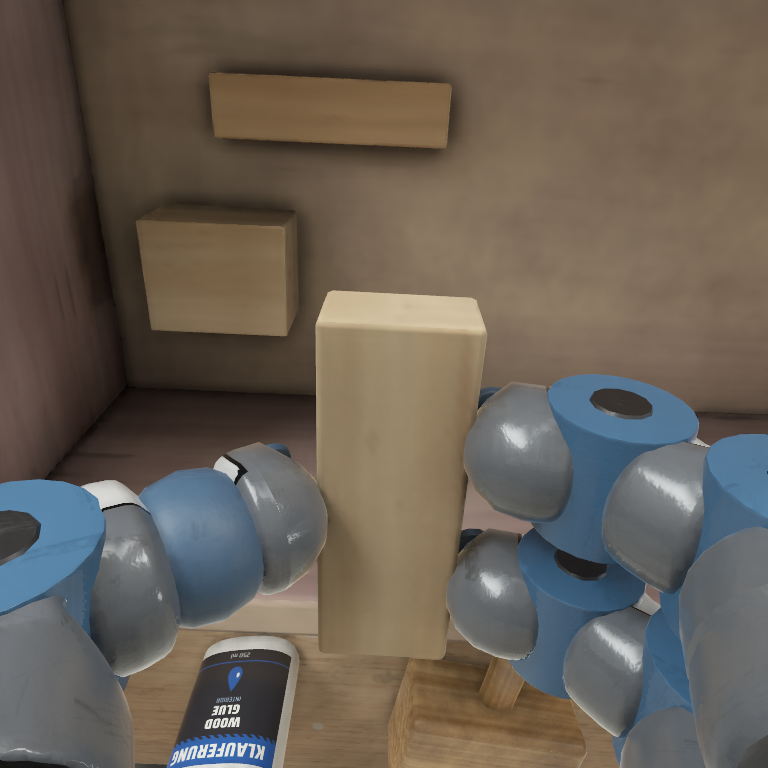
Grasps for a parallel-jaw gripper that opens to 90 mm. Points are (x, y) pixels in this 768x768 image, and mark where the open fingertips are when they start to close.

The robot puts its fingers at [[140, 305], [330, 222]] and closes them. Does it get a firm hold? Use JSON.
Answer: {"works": false, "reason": "blocked"}

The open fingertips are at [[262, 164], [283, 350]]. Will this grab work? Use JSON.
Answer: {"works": true}

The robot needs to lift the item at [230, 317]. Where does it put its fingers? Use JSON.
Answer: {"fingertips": [[221, 169], [261, 346]]}

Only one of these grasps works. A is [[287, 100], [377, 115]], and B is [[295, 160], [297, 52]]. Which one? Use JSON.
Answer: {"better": "B", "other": "too_narrow"}

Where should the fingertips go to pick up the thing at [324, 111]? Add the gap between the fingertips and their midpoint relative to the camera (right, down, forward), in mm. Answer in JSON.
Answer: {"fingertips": [[332, 175], [333, 40]], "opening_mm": 43, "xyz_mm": [-18, -95, 206]}

